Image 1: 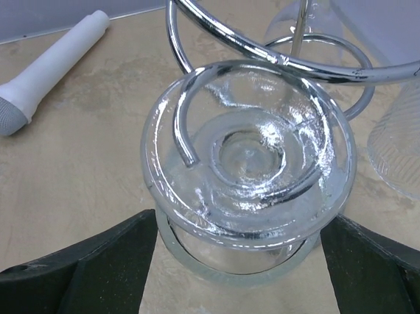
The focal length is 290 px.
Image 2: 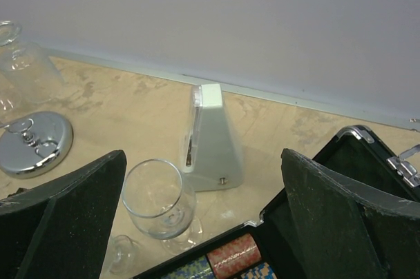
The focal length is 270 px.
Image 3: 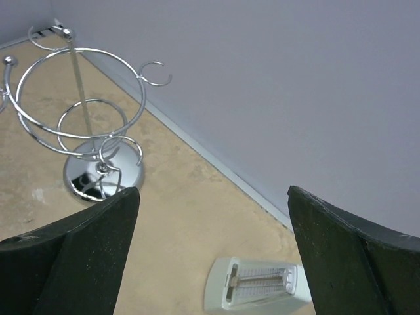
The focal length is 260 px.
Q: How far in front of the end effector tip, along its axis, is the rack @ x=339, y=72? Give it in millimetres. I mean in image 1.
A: roughly 12 millimetres
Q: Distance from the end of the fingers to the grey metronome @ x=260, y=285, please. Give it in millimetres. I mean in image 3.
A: roughly 252 millimetres
